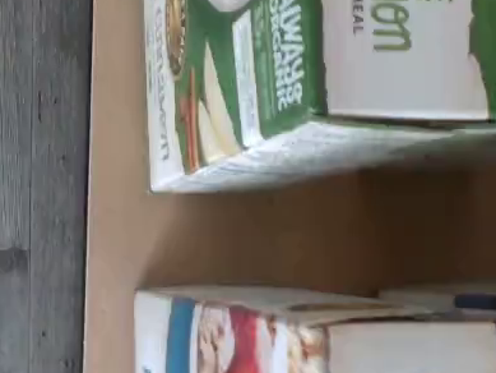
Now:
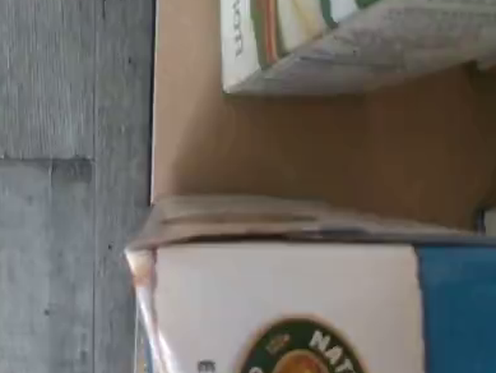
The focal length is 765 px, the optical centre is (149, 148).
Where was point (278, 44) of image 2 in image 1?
[199, 155]
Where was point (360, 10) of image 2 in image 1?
[264, 140]
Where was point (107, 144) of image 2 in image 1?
[42, 237]
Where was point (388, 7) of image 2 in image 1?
[285, 139]
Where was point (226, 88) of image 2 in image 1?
[154, 187]
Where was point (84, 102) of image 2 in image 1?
[21, 198]
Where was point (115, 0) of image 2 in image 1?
[50, 104]
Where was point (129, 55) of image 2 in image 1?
[62, 154]
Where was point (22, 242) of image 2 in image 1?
out of view
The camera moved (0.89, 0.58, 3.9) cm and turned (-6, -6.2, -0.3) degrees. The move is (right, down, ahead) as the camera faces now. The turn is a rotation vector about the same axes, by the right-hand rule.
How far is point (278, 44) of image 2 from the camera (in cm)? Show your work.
Match in image 1: (199, 155)
Lens distortion: small
Without the rotation = (199, 155) rotated by (6, 6.2, 0.3) degrees = (284, 75)
Shift in y = 75 − 44 = 31 px
Pixels from centre = 75 − 148 = -73 px
Depth = (focal length × move down − pixels from centre × move ahead) / shift = (765 × 0.58 − (-73) × 3.9) / 31 = (443.7 − (-284.7)) / 31 = 728.4 / 31 = 23.5 cm
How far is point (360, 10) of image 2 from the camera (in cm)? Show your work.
Match in image 1: (264, 140)
Lens distortion: small
Without the rotation = (264, 140) rotated by (6, 6.2, 0.3) degrees = (352, 59)
Shift in y = 59 − 10 = 49 px
Pixels from centre = 59 − 148 = -89 px
Depth = (focal length × move down − pixels from centre × move ahead) / shift = (765 × 0.58 − (-89) × 3.9) / 49 = (443.7 − (-347.1)) / 49 = 790.8 / 49 = 16.1 cm
